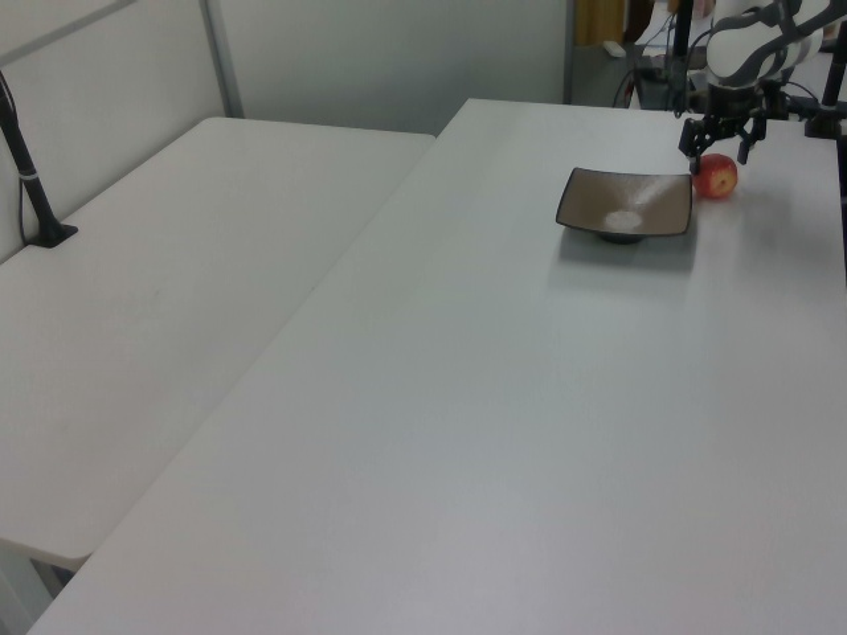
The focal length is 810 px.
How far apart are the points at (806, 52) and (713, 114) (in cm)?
19.5
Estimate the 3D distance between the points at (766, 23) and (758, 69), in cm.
7.1
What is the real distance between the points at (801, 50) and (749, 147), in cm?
26.5
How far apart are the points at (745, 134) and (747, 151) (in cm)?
4.2
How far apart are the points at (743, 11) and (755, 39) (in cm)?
13.3
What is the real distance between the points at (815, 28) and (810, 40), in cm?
13.7
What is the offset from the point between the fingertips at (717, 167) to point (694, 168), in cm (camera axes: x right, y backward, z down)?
-4.9, 1.9, 0.6
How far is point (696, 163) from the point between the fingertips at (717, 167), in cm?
5.4
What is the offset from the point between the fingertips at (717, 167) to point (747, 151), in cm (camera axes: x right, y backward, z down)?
4.4, 2.1, -2.4
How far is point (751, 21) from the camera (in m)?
1.130
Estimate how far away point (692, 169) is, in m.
1.440
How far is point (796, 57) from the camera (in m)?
1.190
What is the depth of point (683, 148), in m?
1.418
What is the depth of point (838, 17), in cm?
103.6
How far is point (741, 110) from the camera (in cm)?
134.7
